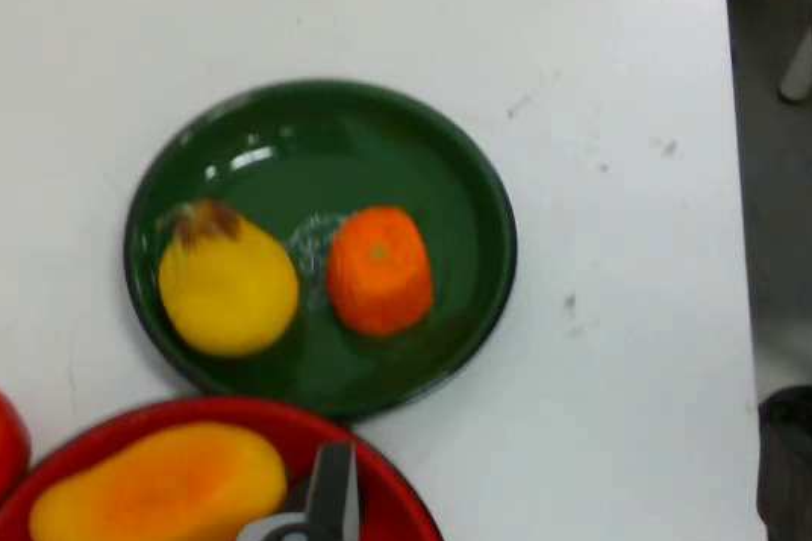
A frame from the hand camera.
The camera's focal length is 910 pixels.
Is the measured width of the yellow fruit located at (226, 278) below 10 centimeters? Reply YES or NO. YES.
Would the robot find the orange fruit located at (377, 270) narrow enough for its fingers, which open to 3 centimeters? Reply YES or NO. NO.
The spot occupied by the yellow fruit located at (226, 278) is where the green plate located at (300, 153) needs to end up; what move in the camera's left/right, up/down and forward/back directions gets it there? Left: 2.5 centimeters, down: 8.8 centimeters and back: 11.3 centimeters.
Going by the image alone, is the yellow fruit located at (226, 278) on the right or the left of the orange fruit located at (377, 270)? Left.
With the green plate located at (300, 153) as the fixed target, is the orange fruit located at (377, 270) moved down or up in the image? Up.
